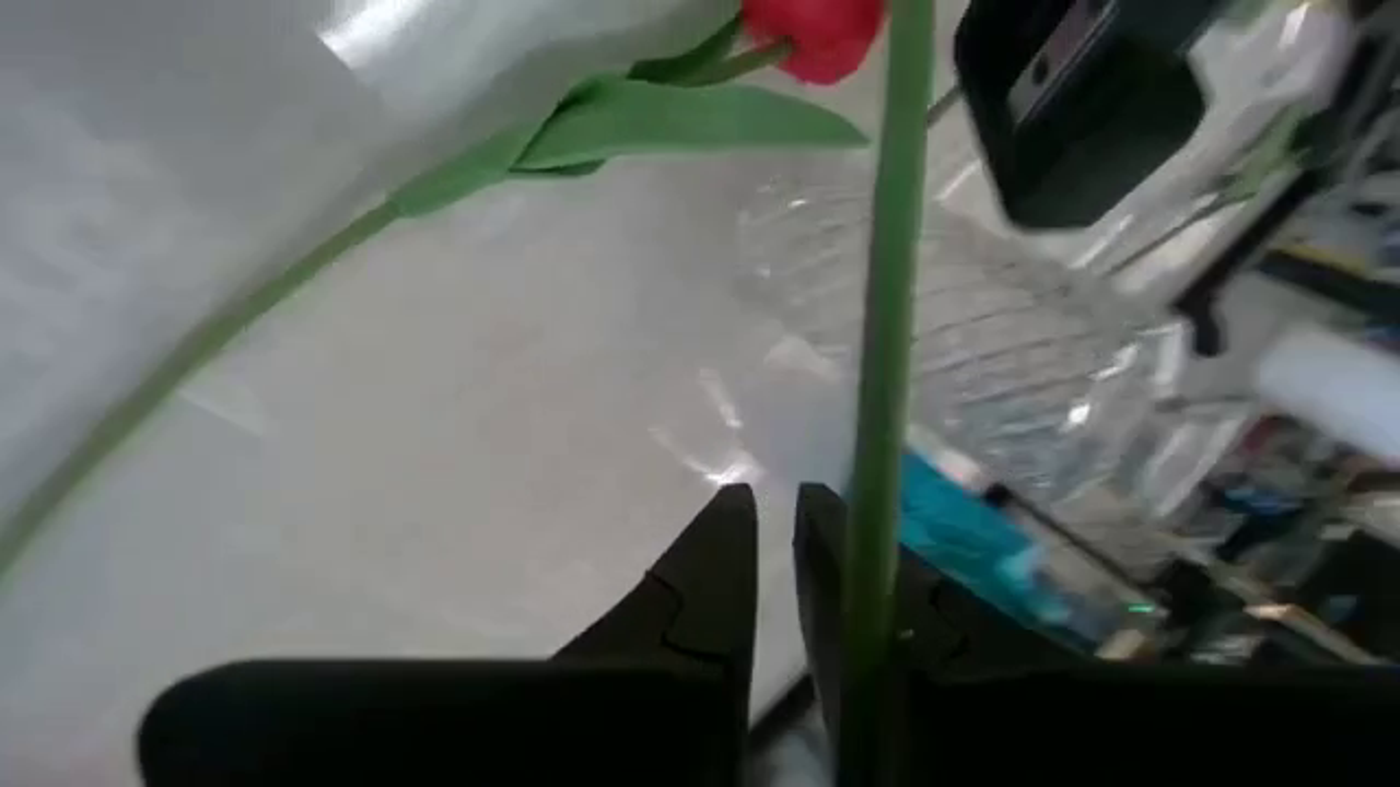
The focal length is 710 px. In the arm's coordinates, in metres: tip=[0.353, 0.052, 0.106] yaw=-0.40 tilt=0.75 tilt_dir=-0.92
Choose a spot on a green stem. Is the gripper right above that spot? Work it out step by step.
Green stem: pixel (871, 547)
Spot straight below the gripper: (475, 246)
Gap right in the picture ≈ -0.010 m, ignoring height (the point only appears right of the landing spot because of the viewpoint)
Gap up in the picture ≈ 0.024 m, ignoring height (the point only appears below the landing spot because of the viewpoint)
Picture right, in the arm's axes = (cos(yaw), sin(yaw)) = (cos(-0.40), sin(-0.40)) = (0.921, -0.389)
Picture up, in the arm's axes = (-sin(yaw), cos(yaw)) = (0.389, 0.921)
Move = gap right × picture right + gap up × picture up = -0.010 × (0.921, -0.389) + 0.024 × (0.389, 0.921) = (0.000, 0.026) m
Goal = tip + move = (0.353, 0.052) + (0.000, 0.026) = (0.353, 0.078) m
Distance to move = √(0.000² + 0.026²) = 0.026 m
Lined up (within 0.02 m)? 0.026 ≥ 0.02, so no
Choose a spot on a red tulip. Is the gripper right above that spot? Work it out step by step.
Red tulip: pixel (827, 36)
Spot straight below the gripper: (475, 246)
Gap right in the picture ≈ 0.080 m
Gap up in the picture ≈ 0.042 m
Picture right, in the arm's axes = (cos(yaw), sin(yaw)) = (cos(-0.40), sin(-0.40)) = (0.921, -0.389)
Picture up, in the arm's axes = (-sin(yaw), cos(yaw)) = (0.389, 0.921)
Move = gap right × picture right + gap up × picture up = 0.080 × (0.921, -0.389) + 0.042 × (0.389, 0.921) = (0.090, 0.008) m
Goal = tip + move = (0.353, 0.052) + (0.090, 0.008) = (0.443, 0.060) m
Distance to move = √(0.090² + 0.008²) = 0.090 m
Lined up (within 0.02 m)? 0.090 ≥ 0.02, so no
